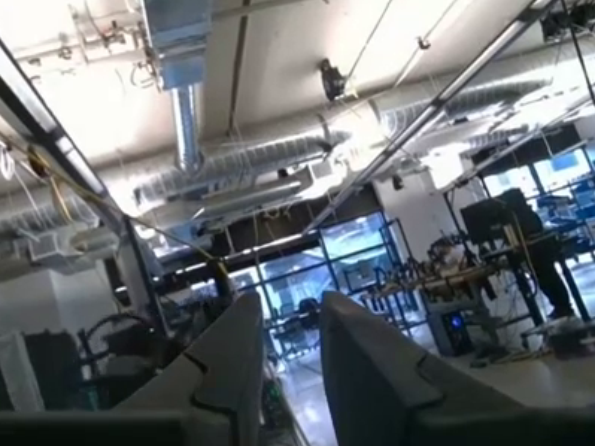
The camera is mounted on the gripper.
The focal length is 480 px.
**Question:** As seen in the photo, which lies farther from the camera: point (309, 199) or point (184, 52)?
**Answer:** Point (309, 199)

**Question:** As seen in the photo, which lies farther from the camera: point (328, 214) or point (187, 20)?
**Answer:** Point (328, 214)

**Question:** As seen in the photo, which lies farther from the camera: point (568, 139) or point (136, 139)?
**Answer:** Point (568, 139)

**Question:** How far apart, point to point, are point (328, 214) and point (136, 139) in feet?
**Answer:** 7.8 ft

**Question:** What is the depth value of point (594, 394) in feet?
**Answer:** 10.6 ft

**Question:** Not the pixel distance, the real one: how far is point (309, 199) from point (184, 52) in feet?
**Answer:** 10.3 ft

